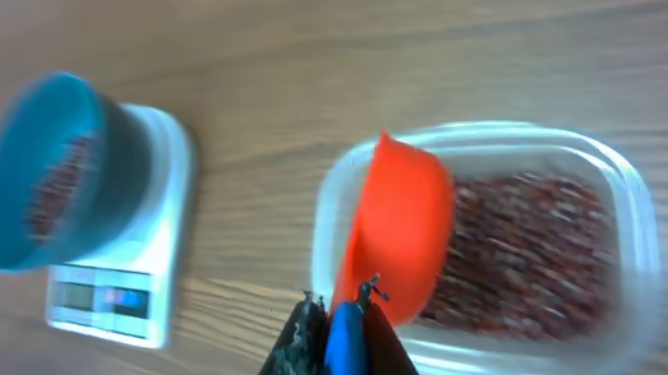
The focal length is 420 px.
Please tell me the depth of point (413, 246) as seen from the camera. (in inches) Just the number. 4.5
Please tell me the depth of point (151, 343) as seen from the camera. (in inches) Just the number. 14.2
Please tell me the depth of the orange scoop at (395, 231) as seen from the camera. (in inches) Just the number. 4.5
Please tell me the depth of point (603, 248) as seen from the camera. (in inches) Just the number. 8.0
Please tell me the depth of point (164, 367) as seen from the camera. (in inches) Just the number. 14.5
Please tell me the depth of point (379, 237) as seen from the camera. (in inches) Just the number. 4.4
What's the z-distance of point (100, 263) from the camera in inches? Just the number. 15.9
